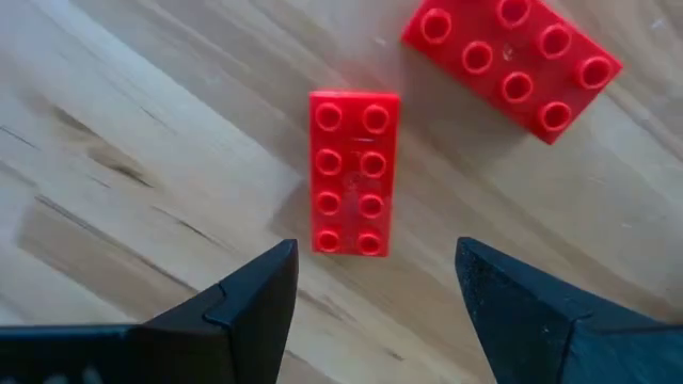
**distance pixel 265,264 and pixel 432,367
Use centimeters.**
Around 13.6cm.

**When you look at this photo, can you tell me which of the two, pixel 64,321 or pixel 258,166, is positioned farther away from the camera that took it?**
Pixel 64,321, I'd say.

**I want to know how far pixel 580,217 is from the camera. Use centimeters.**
The depth is 14.5cm.

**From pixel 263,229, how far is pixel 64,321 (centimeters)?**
~13.9cm

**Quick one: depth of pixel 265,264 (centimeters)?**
Maybe 8.7cm.

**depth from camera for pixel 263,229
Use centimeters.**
Roughly 16.2cm.

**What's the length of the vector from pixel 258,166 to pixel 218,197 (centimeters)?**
About 2.6cm.

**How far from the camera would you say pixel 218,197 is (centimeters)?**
Roughly 15.9cm.

